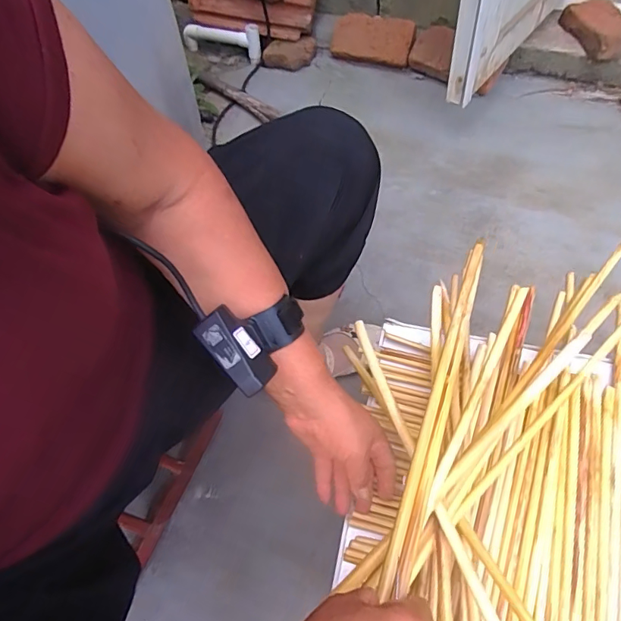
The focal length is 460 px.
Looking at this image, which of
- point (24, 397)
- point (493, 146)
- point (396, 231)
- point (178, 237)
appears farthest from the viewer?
point (493, 146)

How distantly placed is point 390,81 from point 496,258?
2.219 feet

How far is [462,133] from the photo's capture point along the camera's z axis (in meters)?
1.196

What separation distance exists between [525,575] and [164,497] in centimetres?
53.7

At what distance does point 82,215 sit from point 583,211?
1.063 m

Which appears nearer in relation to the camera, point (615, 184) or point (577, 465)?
point (577, 465)

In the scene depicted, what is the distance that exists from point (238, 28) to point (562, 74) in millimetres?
921

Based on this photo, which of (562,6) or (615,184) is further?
(562,6)

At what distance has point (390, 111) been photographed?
1266 millimetres

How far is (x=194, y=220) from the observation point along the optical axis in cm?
35.7

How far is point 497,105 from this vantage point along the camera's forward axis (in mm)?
1243

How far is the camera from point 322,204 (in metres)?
0.510

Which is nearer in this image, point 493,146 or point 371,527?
point 371,527

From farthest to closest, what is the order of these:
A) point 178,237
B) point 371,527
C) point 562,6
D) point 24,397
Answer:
point 562,6
point 371,527
point 178,237
point 24,397

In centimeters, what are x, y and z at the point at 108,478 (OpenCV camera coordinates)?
(-15.5, 12.9, 35.5)

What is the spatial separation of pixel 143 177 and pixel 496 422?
1.110ft

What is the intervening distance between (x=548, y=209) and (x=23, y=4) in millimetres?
1065

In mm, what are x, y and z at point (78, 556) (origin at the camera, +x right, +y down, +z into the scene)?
(-177, 188, 352)

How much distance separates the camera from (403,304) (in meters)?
0.925

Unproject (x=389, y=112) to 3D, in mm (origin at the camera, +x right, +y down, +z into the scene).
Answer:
(214, -537, 1264)

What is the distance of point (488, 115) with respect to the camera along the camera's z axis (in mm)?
1232

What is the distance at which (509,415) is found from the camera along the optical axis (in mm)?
393

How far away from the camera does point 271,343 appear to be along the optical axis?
387 millimetres
